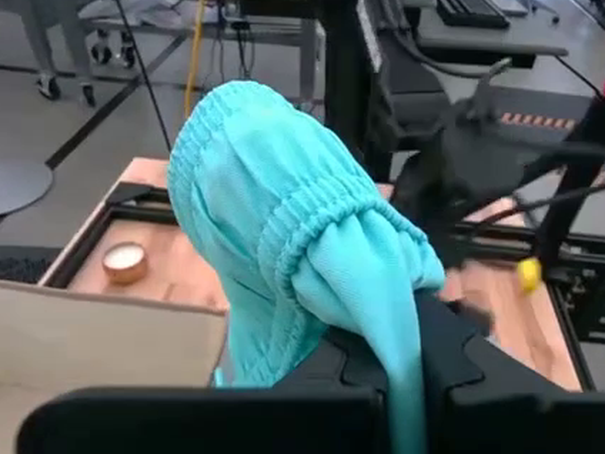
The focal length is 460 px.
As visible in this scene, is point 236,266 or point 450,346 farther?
point 236,266

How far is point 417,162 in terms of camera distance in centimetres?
39.4

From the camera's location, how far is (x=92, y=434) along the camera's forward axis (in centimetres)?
3.6

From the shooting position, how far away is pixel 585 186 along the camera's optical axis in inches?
24.88

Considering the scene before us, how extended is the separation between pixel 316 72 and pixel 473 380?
2478 millimetres

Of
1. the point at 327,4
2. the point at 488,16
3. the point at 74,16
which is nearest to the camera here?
the point at 327,4

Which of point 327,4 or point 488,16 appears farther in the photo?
point 488,16

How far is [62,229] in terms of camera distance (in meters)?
1.833

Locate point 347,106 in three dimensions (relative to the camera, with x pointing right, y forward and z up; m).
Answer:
(0.062, 0.624, 0.164)

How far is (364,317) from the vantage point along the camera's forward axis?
78mm

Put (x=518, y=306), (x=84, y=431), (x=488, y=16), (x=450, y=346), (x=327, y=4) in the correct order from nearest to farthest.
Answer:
(x=84, y=431)
(x=450, y=346)
(x=327, y=4)
(x=518, y=306)
(x=488, y=16)

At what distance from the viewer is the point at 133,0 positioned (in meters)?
2.417

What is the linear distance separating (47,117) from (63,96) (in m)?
0.237

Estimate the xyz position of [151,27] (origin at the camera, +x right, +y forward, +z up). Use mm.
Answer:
(-702, 2220, 937)

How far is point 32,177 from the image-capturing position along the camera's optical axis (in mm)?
2041

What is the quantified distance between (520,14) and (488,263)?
727mm

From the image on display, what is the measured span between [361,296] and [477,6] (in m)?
1.176

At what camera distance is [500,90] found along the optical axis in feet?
9.414

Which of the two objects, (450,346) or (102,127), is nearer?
(450,346)

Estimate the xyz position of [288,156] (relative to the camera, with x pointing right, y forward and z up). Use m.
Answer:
(-0.003, 0.095, 0.015)

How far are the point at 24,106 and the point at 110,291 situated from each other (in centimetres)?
228.9

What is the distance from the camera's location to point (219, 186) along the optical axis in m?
0.101

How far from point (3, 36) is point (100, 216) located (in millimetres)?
3004
